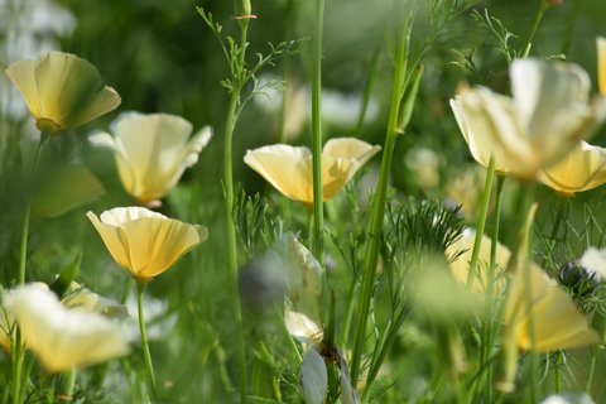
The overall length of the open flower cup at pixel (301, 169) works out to 0.055 m.
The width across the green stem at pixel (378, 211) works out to 0.003 m.
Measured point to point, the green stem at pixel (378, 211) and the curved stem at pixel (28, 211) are 0.136 m apart.
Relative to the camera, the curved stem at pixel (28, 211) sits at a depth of 0.696 m.
